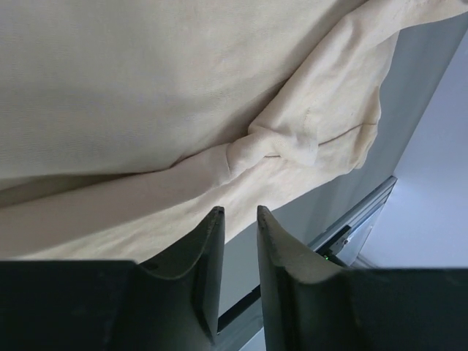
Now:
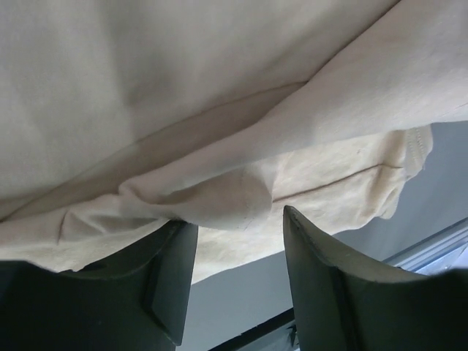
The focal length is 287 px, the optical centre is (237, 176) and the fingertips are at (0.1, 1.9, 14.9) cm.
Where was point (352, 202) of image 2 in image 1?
[346, 152]
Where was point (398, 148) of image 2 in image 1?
[374, 109]
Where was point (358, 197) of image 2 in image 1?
[349, 148]
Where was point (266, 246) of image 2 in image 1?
[301, 187]
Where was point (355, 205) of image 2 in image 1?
[347, 154]
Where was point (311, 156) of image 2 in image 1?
[329, 115]
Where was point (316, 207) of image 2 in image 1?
[330, 154]
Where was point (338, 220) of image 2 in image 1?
[340, 164]
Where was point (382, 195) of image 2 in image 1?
[363, 145]
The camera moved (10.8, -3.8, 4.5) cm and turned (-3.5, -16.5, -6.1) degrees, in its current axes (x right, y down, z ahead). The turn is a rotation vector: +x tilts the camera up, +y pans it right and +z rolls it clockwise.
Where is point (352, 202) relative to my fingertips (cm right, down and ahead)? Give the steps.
In image 1: (346, 152)
Lens distortion: small
With the camera's turn undone = (346, 152) rotated by (3.5, 16.5, 6.1) degrees = (460, 147)
Shift in x = 460 - 352 = 108 px
Pixels from centre = 460 - 237 = 223 px
Depth = (focal length * move right - pixels from centre * move ahead) / shift = (287 * 10.8 - 223 * 4.5) / 108 = (3099.6 - 1003.5) / 108 = 2096.1 / 108 = 19.4 cm
Right of the camera = (x - centre x) * depth / focal length = (352 - 237) * 19.4 / 287 = 7.8 cm
Down from the camera = (y - centre y) * depth / focal length = (202 - 176) * 19.4 / 287 = 1.8 cm
From the fingertips = (right, down, depth) - fingertips = (7.8, 1.8, 19.4) - (0.1, 1.9, 14.9) = (7.7, -0.1, 4.5) cm
Would closing now pinch that exact spot? no
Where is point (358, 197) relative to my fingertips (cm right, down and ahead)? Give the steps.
In image 1: (349, 148)
Lens distortion: small
With the camera's turn undone = (349, 148) rotated by (3.5, 16.5, 6.1) degrees = (465, 143)
Shift in x = 465 - 358 = 107 px
Pixels from centre = 465 - 237 = 228 px
Depth = (focal length * move right - pixels from centre * move ahead) / shift = (287 * 10.8 - 228 * 4.5) / 107 = (3099.6 - 1026) / 107 = 2073.6 / 107 = 19.4 cm
Right of the camera = (x - centre x) * depth / focal length = (358 - 237) * 19.4 / 287 = 8.2 cm
Down from the camera = (y - centre y) * depth / focal length = (197 - 176) * 19.4 / 287 = 1.4 cm
From the fingertips = (right, down, depth) - fingertips = (8.2, 1.4, 19.4) - (0.1, 1.9, 14.9) = (8.1, -0.5, 4.5) cm
Would closing now pinch that exact spot? no
